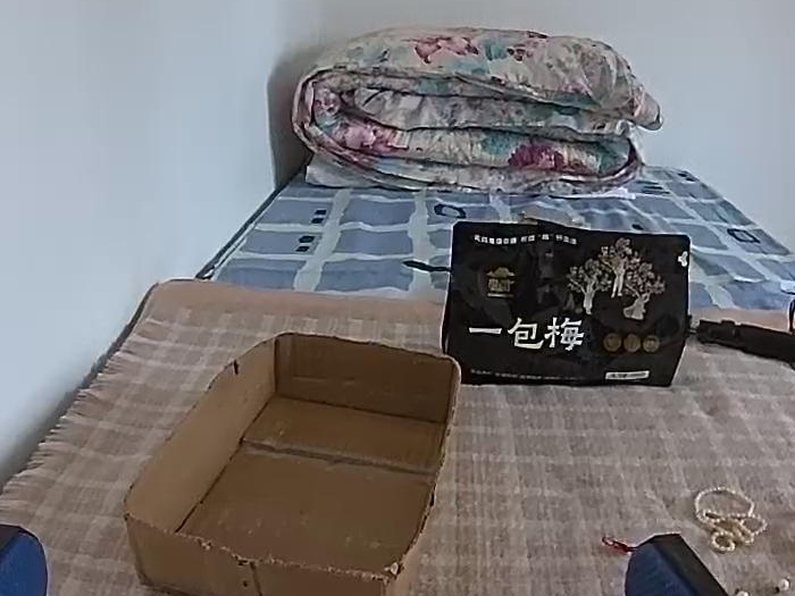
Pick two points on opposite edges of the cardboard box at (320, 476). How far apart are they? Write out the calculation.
Actual span ≈ 19.0 cm
Edge pixels: (170, 434), (430, 507)
Span in the image = sqrt((430 - 170)^2 + (507 - 434)^2) = 270 px
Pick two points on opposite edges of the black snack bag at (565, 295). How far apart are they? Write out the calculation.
Actual span ≈ 14.7 cm
Edge pixels: (564, 383), (567, 227)
Span in the image = sqrt((567 - 564)^2 + (383 - 227)^2) = 156 px
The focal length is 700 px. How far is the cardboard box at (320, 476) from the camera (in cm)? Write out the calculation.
Depth = focal length * actual span / span in the image = 700 * 19.0 / 270 = 49.3 cm
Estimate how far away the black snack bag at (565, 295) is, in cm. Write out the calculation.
Depth = focal length * actual span / span in the image = 700 * 14.7 / 156 = 66.0 cm
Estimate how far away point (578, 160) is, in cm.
133.9
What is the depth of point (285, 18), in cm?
138.6
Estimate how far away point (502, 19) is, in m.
1.649
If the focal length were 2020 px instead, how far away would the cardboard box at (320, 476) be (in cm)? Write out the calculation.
Depth = focal length * actual span / span in the image = 2020 * 19.0 / 270 = 142.1 cm
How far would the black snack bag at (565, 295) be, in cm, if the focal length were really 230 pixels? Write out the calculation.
Depth = focal length * actual span / span in the image = 230 * 14.7 / 156 = 21.7 cm
